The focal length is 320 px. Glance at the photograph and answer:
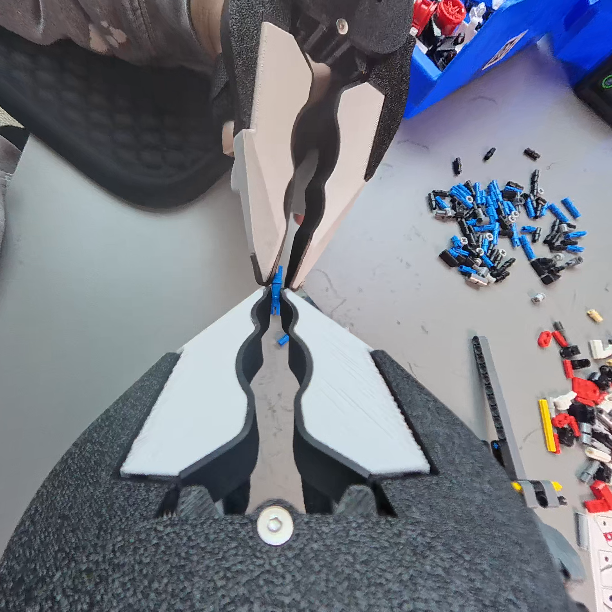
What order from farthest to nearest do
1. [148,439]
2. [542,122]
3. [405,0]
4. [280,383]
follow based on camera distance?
1. [542,122]
2. [280,383]
3. [405,0]
4. [148,439]

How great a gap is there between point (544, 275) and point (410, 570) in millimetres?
344

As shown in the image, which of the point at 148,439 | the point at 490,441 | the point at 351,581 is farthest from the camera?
the point at 490,441

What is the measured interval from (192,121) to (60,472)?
0.248 metres

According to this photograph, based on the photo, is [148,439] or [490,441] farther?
[490,441]

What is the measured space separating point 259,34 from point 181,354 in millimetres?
128

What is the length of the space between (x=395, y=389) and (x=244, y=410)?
0.040 meters

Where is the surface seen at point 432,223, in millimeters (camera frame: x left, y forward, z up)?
(-111, 300, 72)

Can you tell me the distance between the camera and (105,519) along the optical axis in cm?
5.1

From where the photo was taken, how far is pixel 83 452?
2.41 inches

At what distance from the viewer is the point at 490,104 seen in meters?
0.376

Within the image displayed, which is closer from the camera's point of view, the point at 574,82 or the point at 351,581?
the point at 351,581

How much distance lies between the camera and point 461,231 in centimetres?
30.8

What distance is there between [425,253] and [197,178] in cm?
19.6

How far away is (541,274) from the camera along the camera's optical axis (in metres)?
0.317

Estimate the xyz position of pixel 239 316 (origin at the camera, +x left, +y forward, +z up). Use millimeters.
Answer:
(25, 111, -4)

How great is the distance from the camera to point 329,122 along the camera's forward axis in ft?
0.505

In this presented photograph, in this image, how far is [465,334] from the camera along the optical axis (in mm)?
274

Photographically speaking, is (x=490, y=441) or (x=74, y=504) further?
(x=490, y=441)

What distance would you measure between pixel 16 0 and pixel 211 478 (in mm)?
312

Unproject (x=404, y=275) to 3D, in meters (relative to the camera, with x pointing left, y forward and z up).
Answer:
(-0.080, 0.274, 0.024)

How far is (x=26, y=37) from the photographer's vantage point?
0.210 meters

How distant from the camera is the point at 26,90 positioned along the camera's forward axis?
202 mm
